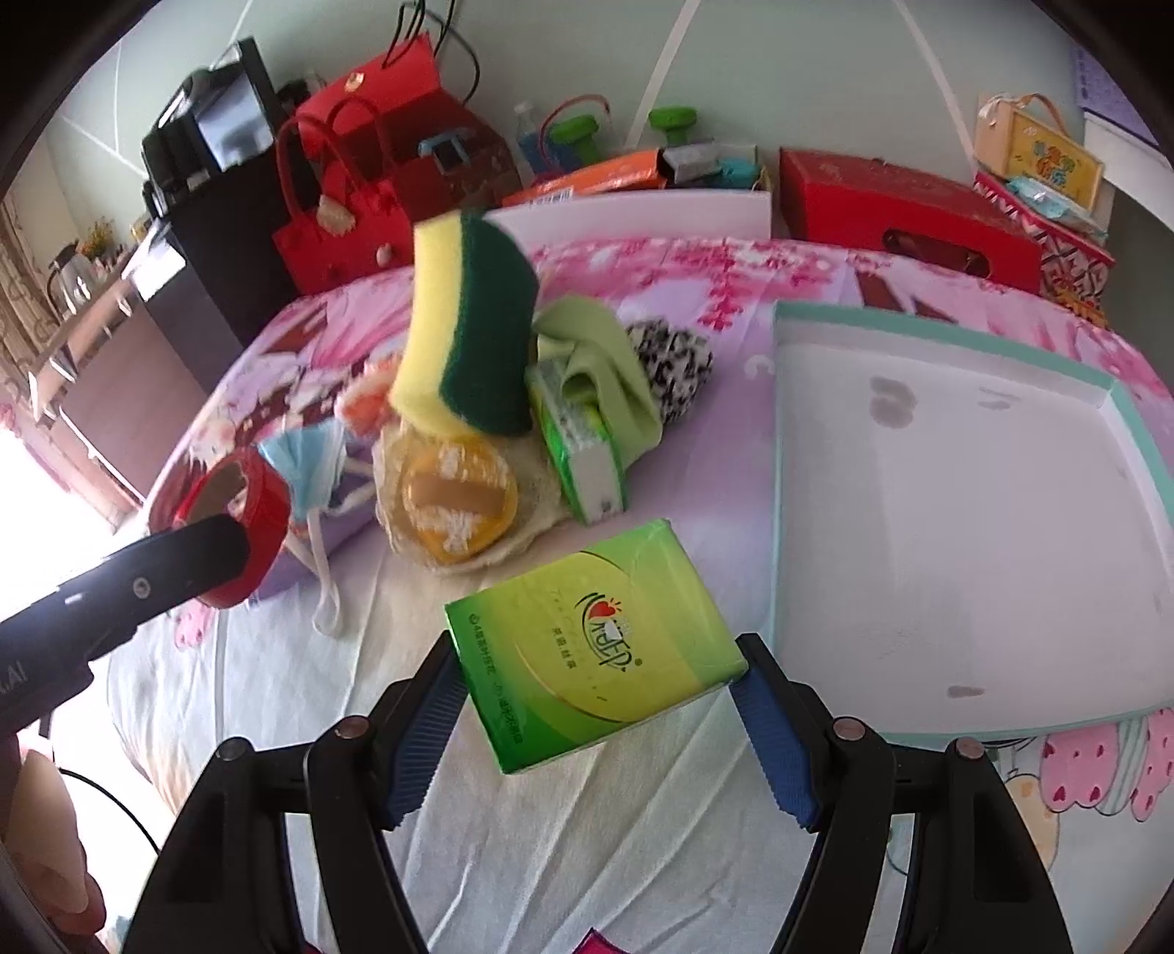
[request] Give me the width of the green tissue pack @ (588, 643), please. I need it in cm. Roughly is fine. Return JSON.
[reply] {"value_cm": 6}
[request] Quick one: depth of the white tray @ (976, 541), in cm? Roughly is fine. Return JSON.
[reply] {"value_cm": 15}
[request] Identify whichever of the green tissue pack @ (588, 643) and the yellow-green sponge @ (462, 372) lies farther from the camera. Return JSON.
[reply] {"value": "yellow-green sponge"}
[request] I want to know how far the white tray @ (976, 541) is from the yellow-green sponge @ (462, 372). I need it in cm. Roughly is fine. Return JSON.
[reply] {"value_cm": 23}
